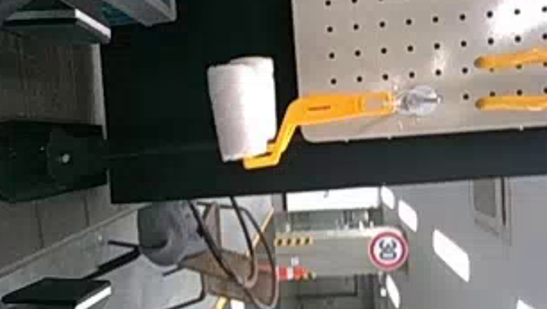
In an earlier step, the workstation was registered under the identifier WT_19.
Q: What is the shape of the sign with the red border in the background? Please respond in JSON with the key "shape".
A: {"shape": "circle"}
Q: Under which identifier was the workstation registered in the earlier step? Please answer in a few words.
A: Identifier WT_19
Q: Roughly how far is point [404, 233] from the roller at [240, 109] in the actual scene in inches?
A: About 188.1 in
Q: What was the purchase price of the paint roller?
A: The price of the roller cannot be determined from the photo.
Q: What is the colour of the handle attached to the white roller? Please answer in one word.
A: Yellow
